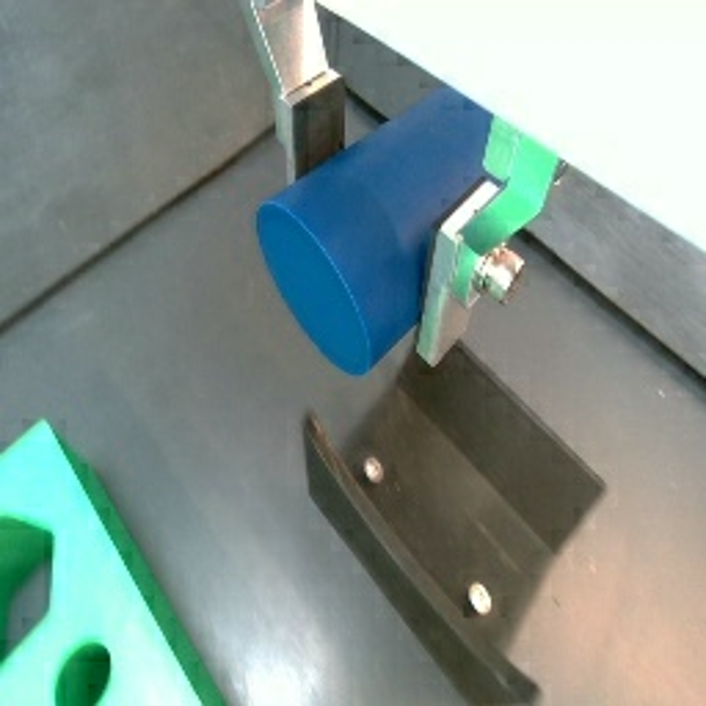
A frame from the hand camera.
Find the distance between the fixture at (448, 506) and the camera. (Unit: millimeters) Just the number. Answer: 248
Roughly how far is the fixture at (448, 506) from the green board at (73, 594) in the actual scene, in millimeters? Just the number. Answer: 188
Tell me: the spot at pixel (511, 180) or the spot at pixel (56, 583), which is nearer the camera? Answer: spot at pixel (511, 180)
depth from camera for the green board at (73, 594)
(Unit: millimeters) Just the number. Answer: 184
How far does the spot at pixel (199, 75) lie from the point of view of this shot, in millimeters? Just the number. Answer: 341
